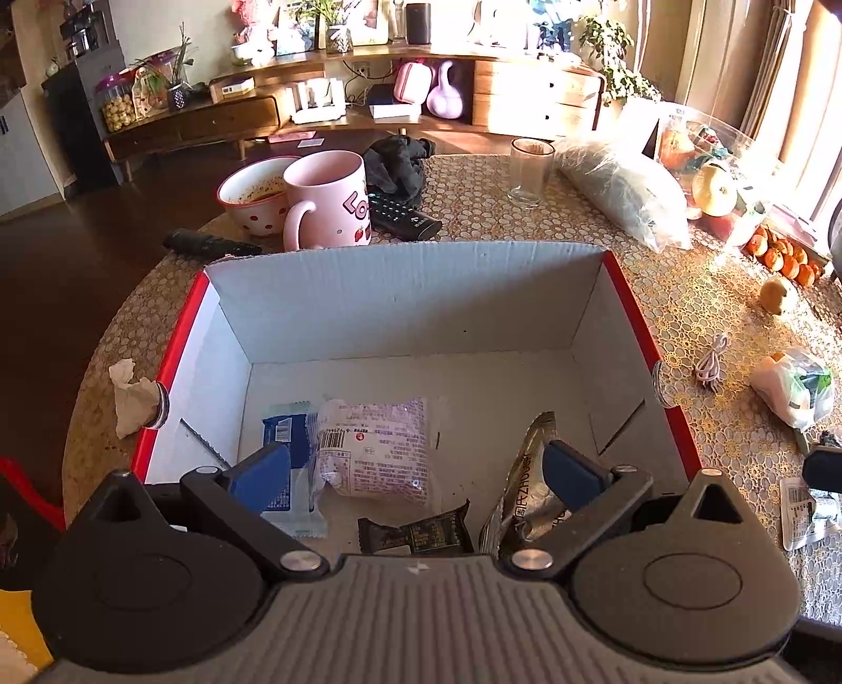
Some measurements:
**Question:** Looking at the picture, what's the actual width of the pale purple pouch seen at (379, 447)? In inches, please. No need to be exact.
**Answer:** 3 inches

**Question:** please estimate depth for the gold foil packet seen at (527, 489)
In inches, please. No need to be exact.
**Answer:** 8 inches

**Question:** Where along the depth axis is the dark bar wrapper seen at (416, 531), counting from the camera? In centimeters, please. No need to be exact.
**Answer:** 21 centimeters

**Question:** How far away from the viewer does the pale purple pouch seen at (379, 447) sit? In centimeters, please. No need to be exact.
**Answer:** 23 centimeters

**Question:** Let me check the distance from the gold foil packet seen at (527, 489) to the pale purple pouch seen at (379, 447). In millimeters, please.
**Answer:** 89 millimeters

